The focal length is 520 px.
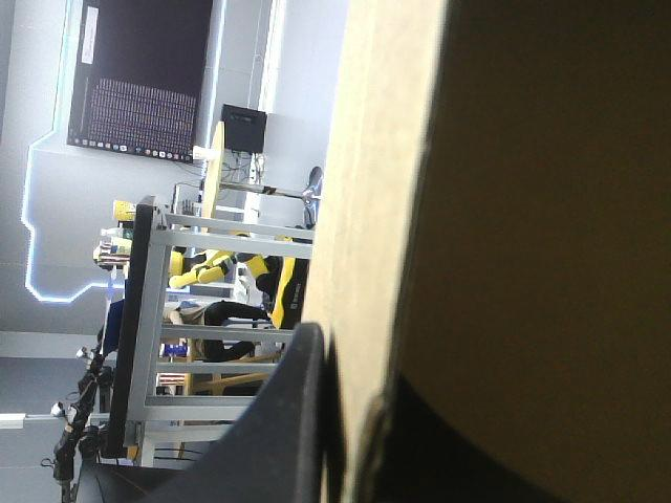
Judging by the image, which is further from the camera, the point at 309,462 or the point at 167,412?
the point at 167,412

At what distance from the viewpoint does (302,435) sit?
73 millimetres

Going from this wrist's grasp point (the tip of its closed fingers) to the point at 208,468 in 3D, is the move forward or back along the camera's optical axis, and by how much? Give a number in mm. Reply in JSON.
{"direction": "back", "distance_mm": 55}

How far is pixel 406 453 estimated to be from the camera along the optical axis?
68 millimetres

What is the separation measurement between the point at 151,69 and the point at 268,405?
16.469 ft

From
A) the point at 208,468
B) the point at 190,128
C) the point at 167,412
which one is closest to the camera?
the point at 208,468

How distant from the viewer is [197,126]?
479.1 cm

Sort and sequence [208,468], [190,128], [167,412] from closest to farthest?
[208,468] < [167,412] < [190,128]

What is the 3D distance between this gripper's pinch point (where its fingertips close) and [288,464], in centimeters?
5.5

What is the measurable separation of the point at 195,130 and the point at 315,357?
16.224 ft

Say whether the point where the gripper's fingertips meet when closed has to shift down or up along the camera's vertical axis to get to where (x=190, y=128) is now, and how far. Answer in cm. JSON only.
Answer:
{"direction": "up", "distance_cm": 92.8}

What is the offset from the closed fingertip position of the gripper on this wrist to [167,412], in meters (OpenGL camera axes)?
(-0.593, -0.642, -1.763)

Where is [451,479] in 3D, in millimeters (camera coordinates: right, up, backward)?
(14, -30, -62)

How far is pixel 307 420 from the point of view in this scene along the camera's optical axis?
78 millimetres

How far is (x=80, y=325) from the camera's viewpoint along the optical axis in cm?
484.5

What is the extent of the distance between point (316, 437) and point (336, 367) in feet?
0.10

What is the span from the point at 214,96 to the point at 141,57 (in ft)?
2.28

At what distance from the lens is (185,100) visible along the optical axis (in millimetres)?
4734

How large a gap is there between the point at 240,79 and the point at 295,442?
5.02 metres

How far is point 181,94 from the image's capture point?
15.483ft

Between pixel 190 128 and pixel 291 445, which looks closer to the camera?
pixel 291 445

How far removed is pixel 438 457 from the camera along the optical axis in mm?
67

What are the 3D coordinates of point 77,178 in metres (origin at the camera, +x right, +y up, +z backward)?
(-2.250, 0.418, -4.628)

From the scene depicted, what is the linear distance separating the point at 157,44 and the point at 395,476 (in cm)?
507.4

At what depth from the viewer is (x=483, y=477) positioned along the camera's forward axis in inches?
2.44

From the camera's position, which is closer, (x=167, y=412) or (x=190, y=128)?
(x=167, y=412)

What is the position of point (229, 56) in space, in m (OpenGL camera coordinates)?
(-0.938, 1.561, -4.779)
